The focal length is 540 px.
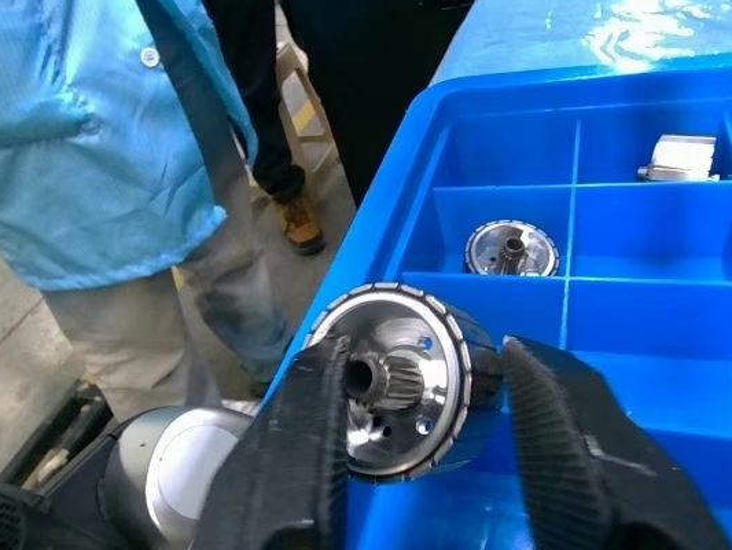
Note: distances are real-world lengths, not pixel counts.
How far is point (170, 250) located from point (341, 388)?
0.618m

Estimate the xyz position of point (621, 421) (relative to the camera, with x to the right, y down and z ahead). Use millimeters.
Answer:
(33, 19, 70)

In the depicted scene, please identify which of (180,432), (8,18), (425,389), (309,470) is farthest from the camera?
(8,18)

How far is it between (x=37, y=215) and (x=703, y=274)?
23.48 inches

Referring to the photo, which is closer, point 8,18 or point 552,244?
point 552,244

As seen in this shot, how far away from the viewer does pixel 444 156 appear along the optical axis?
8.89 inches

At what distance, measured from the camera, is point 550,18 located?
1.387 ft

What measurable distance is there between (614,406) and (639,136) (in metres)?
0.184

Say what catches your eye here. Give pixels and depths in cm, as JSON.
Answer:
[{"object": "roller", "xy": [404, 380], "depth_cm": 9.4}, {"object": "person", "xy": [83, 118], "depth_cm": 51.7}]

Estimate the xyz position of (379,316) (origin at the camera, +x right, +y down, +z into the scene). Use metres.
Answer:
(0.002, 0.008, 0.103)

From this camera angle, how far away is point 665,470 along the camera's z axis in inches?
2.46

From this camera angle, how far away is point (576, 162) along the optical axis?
0.695 feet

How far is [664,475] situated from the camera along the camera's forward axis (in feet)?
0.204

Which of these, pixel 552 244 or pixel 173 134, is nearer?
pixel 552 244

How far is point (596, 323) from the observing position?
0.569ft

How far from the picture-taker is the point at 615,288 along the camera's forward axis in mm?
163

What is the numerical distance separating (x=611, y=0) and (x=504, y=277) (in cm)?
36.0

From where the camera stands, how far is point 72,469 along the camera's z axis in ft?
0.974
